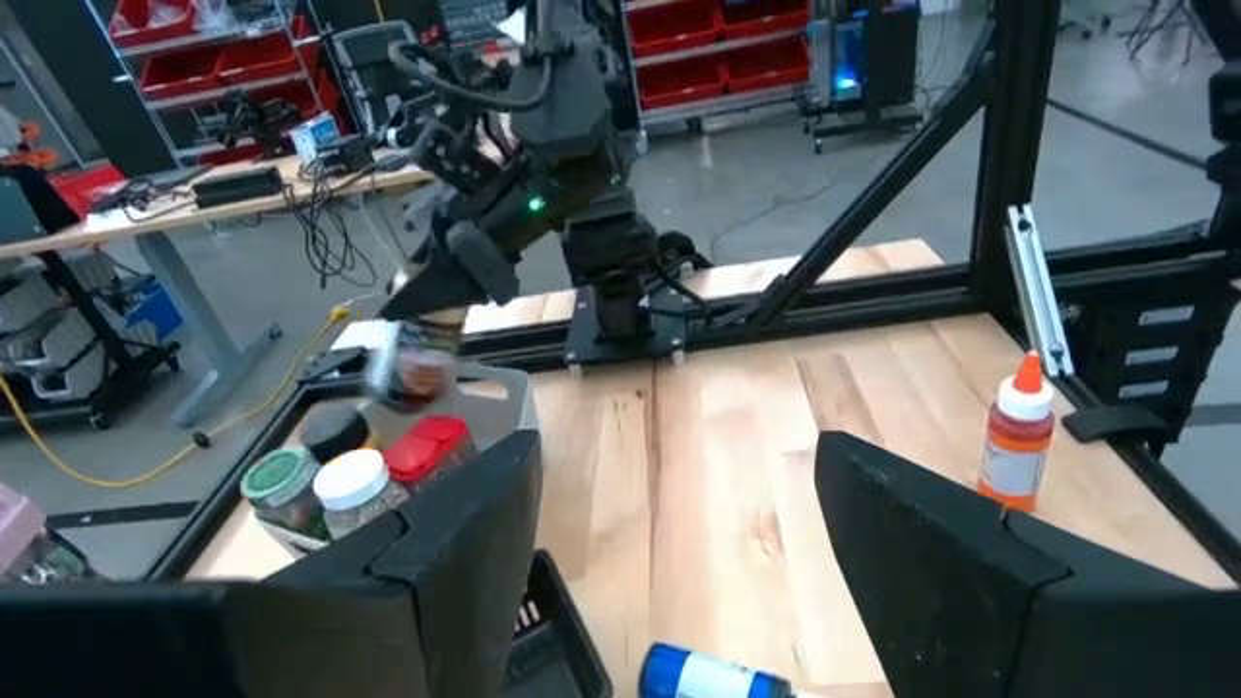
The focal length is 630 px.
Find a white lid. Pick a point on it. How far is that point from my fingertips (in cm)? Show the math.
Where the fingertips would meet: pixel (683, 464), depth: about 11.0 cm
White lid: pixel (351, 481), depth: about 39.3 cm
Ahead = object depth - fingertip depth = 39.3 - 11.0 = 28.3 cm
Right of the fingertips: about -18.2 cm
Down from the fingertips: about 6.1 cm
Straight-line distance = sqrt(ahead^2 + right^2 + down^2) = sqrt(28.3^2 + (-18.2)^2 + 6.1^2) = 34.2 cm
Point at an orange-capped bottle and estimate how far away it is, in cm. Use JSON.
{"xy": [1018, 419], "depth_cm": 37.1}
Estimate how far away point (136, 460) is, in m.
2.267
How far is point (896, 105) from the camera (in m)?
3.697
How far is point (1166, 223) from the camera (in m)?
2.371
